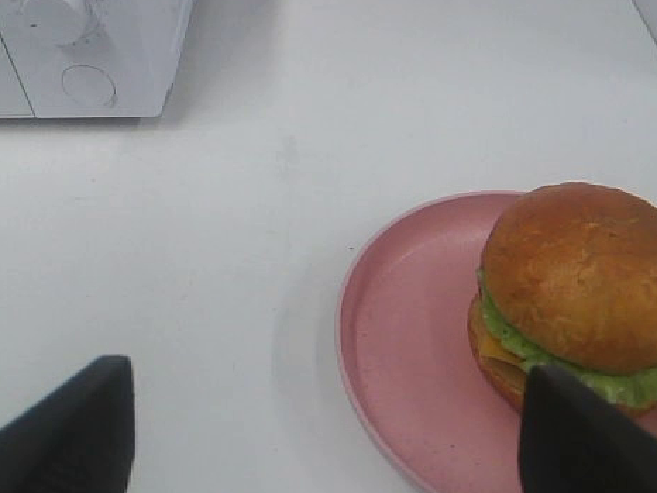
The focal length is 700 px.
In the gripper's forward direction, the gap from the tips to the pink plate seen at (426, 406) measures 21.2 centimeters.
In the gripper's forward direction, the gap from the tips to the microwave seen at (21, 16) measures 37.0 centimeters.
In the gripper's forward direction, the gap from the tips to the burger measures 18.7 centimeters.
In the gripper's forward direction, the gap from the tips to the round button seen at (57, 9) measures 35.1 centimeters.
